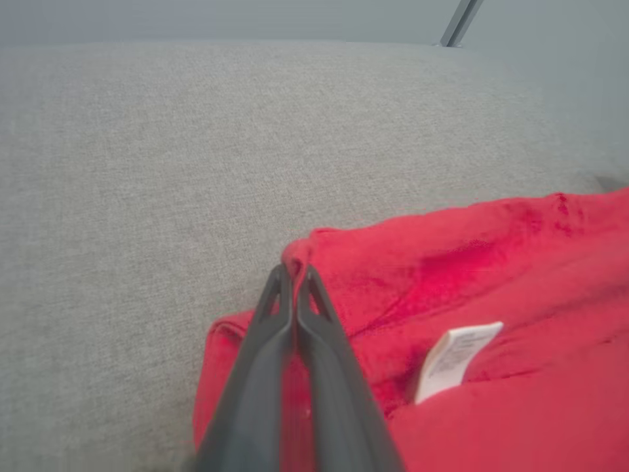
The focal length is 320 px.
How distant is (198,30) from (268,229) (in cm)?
46.4

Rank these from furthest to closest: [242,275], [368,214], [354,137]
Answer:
1. [354,137]
2. [368,214]
3. [242,275]

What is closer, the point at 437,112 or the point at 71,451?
the point at 71,451

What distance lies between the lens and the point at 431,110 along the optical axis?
0.865 feet

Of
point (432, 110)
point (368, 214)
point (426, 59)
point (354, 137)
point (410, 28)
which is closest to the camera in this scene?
point (368, 214)

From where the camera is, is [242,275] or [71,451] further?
[242,275]

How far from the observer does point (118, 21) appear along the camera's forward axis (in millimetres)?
416

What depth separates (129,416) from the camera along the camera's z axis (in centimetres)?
10.9

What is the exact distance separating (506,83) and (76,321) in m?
0.406

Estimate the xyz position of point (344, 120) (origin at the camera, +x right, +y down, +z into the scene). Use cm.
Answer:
(2.1, -8.2, 23.1)

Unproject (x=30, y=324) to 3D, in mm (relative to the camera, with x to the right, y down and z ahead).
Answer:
(-109, 34, 117)

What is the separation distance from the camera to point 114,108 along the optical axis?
194 millimetres

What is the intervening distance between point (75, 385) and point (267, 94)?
0.205 metres

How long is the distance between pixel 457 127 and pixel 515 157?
0.049m

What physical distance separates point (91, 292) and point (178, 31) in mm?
476

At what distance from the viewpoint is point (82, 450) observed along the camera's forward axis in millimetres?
101

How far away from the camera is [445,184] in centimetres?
21.4

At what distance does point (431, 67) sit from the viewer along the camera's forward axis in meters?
0.316

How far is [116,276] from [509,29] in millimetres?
940

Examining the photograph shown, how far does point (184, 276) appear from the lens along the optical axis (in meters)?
0.141

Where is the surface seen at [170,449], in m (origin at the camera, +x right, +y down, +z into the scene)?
(-0.049, 0.073, 0.108)

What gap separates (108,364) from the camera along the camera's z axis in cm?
11.6

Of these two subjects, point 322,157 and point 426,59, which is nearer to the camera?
point 322,157
